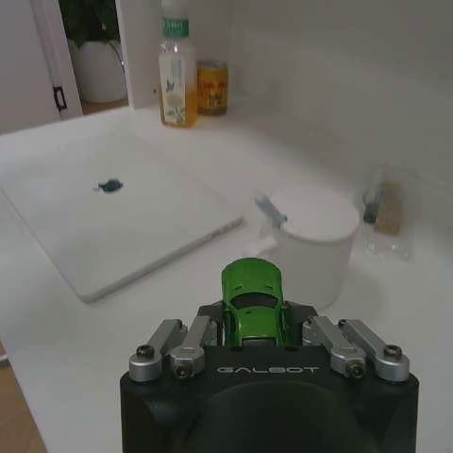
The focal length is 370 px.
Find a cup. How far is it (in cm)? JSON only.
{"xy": [310, 245], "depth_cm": 31.2}
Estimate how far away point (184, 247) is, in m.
0.413
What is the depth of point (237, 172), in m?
0.559
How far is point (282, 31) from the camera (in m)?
0.671
